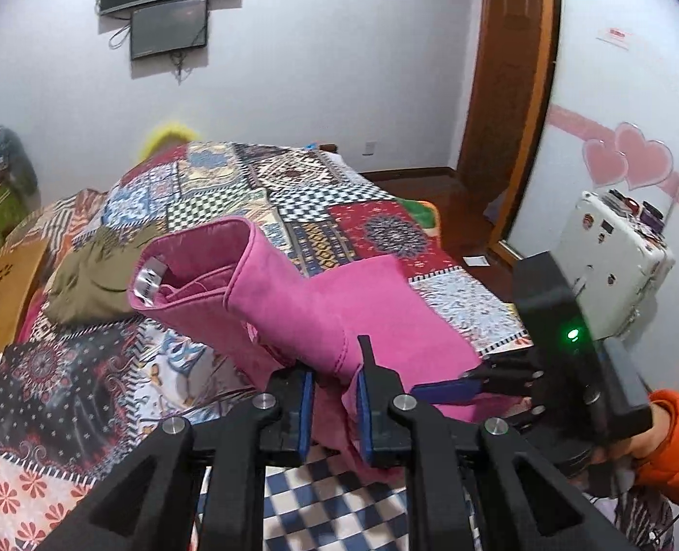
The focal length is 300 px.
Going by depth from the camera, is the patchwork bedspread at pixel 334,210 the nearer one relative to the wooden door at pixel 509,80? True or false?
True
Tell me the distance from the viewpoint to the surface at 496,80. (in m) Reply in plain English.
The range from the camera to the surface at 496,80 is 1.588 m.
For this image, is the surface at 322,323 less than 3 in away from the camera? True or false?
False
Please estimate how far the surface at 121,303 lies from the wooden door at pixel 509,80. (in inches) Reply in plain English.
The segment joining the surface at 121,303 and the wooden door at pixel 509,80 has a length of 92.9 in.
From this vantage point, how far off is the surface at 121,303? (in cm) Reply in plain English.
The camera is separated from the surface at 121,303 by 34.0 cm.
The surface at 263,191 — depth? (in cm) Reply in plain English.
Seen from the camera, the surface at 263,191 lies at a depth of 57.3 cm.
